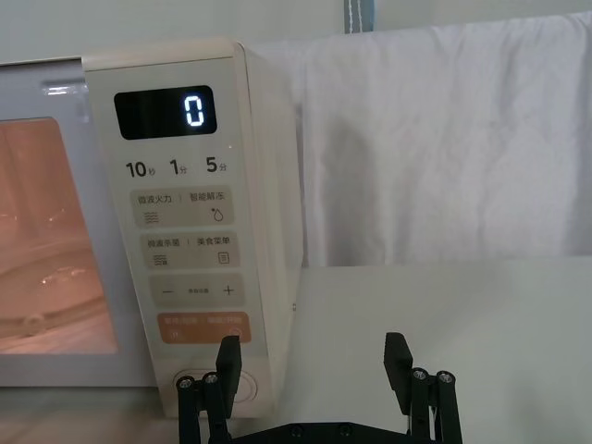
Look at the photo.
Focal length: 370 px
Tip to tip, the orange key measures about 2.3 inches.
